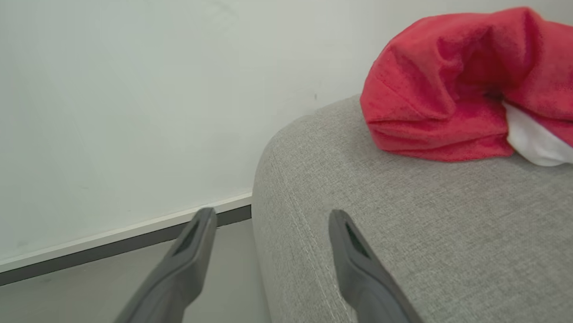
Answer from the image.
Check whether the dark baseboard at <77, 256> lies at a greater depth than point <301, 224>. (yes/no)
yes
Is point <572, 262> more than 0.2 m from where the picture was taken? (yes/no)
no
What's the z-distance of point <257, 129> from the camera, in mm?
Its depth is about 575 mm.
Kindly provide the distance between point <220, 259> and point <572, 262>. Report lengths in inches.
Approximately 22.2 in.
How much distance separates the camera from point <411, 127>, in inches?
Roughly 6.9 in from the viewpoint.
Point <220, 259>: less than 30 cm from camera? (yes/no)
no
